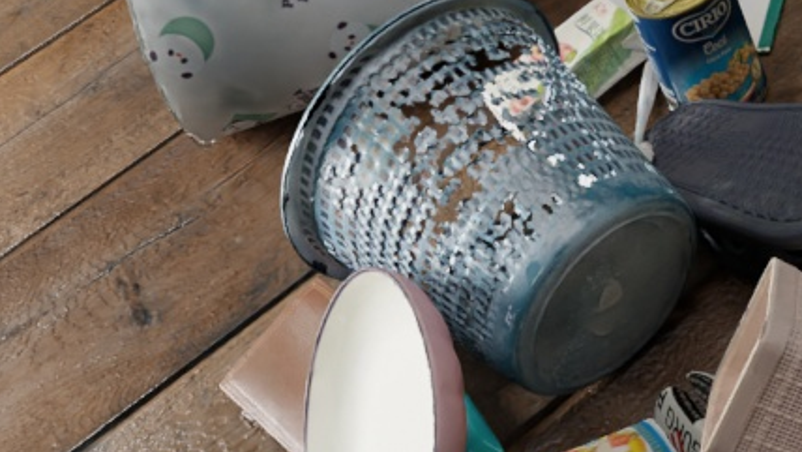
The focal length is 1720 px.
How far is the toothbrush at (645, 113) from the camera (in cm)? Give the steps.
Edge pixels: (652, 61), (640, 149)
True span parallel to the image plane ≈ 6.3 cm
Apparent span = √((652 - 640)² + (149 - 61)²) = 89 px
Depth = focal length × true span / apparent span = 1720 × 6.3 / 89 = 121.8 cm
